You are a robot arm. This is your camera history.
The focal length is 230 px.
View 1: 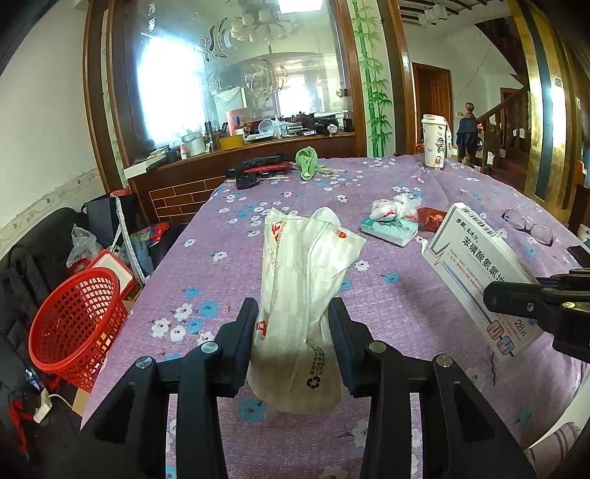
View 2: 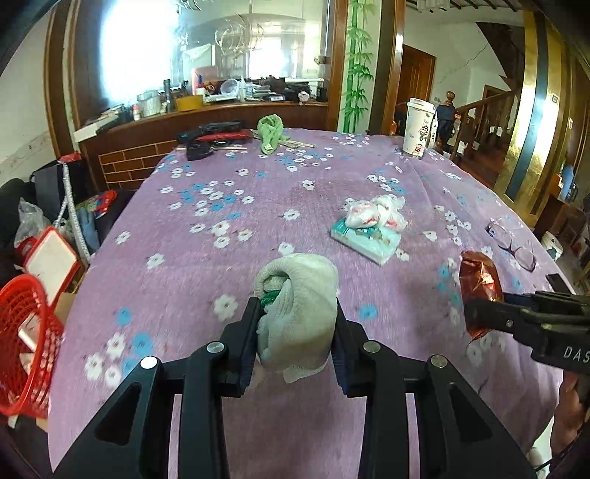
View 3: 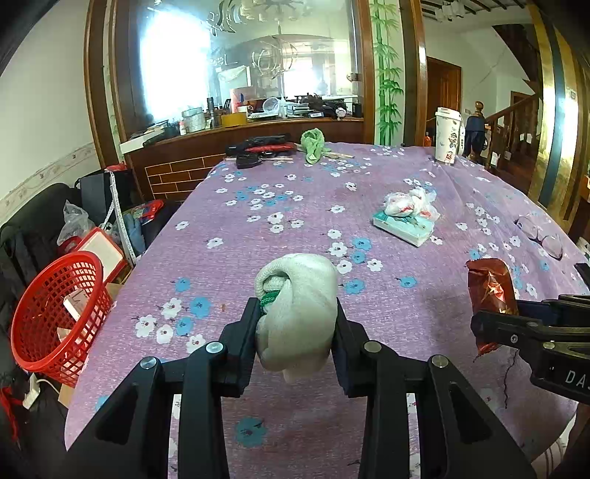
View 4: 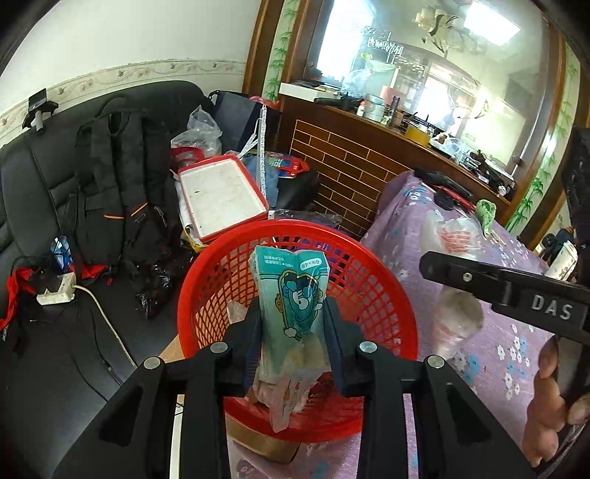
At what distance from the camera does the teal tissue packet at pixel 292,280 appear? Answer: approximately 12.3 centimetres
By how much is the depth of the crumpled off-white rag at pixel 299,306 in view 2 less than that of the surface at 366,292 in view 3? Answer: 12.7 centimetres
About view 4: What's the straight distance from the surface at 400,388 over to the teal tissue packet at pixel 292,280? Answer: approximately 8.2 centimetres
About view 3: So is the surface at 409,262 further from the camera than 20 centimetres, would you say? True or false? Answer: true
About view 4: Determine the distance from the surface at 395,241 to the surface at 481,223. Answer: approximately 41.8 centimetres
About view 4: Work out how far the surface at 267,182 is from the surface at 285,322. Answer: approximately 77.0 centimetres
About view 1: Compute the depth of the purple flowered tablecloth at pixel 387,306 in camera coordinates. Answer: approximately 21.2 centimetres
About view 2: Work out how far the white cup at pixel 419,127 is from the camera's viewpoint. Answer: approximately 52.3 centimetres
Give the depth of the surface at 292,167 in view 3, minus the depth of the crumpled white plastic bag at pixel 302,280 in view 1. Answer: 42.5 centimetres
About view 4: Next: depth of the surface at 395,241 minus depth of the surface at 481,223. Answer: approximately -13.7 centimetres
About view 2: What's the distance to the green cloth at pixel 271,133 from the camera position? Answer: approximately 52.7 centimetres
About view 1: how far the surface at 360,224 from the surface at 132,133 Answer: approximately 136.4 centimetres
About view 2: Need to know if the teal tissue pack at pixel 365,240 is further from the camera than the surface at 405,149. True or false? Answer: false
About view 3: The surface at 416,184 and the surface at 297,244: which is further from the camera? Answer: the surface at 416,184
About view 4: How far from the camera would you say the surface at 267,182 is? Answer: approximately 82.2 centimetres
